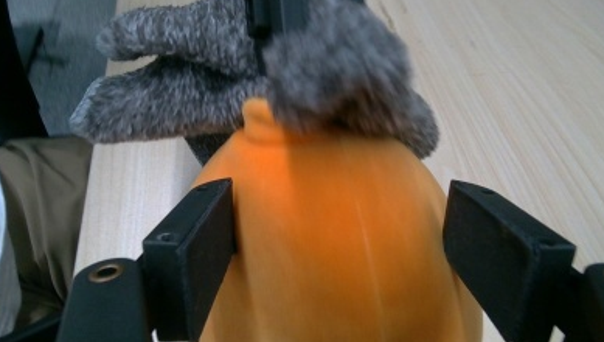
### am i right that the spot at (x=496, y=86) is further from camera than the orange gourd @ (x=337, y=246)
yes

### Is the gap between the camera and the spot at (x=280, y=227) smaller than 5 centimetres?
no

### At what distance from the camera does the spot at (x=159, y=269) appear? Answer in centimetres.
Somewhere near 6.3 centimetres.

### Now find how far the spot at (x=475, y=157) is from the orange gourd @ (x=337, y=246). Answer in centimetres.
21.2 centimetres

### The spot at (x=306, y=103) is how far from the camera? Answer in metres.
Around 0.089 metres.

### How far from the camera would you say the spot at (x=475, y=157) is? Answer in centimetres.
26.5 centimetres.

